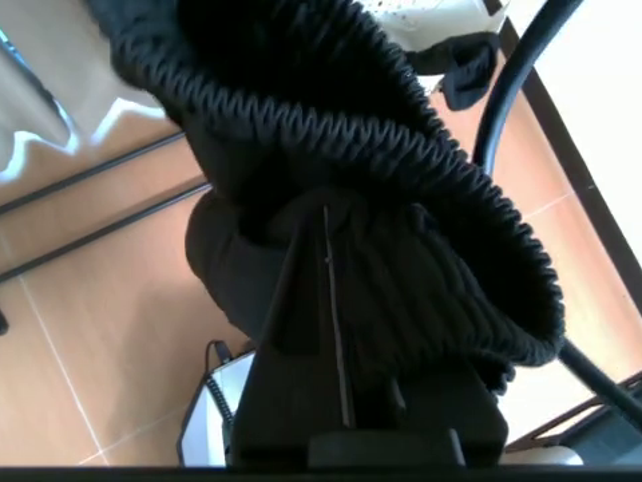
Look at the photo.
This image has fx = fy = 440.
The point at (8, 407) is how far from the camera?
A: 100.4 centimeters
B: 48.4 centimeters
A
What distance is the point at (82, 46) from the camera at?
A: 90.5 centimeters
B: 149.6 centimeters
A
what is distance of the point at (39, 106) to the camera
A: 154.1 centimeters
B: 251.2 centimeters
C: 94.6 centimeters
C
